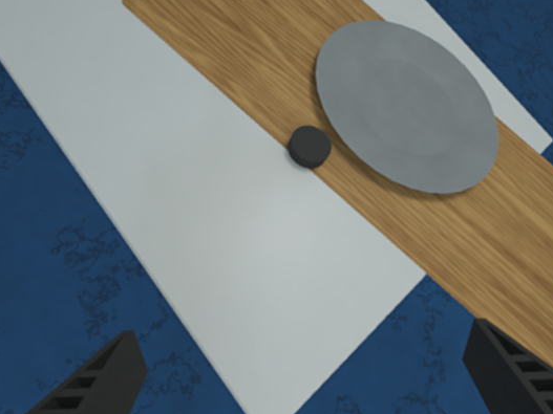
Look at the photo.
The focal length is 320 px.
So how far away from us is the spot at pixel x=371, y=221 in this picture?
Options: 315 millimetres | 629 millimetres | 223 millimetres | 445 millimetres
315 millimetres

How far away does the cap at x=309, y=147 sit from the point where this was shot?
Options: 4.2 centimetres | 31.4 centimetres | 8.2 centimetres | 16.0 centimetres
31.4 centimetres

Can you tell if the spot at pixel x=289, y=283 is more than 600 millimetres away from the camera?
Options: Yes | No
No

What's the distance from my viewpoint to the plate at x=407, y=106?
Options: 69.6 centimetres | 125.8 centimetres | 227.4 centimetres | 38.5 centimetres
38.5 centimetres

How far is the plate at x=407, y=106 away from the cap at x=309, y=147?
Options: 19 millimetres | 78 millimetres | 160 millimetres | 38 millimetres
160 millimetres

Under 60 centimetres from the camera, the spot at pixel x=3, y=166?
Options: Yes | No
No

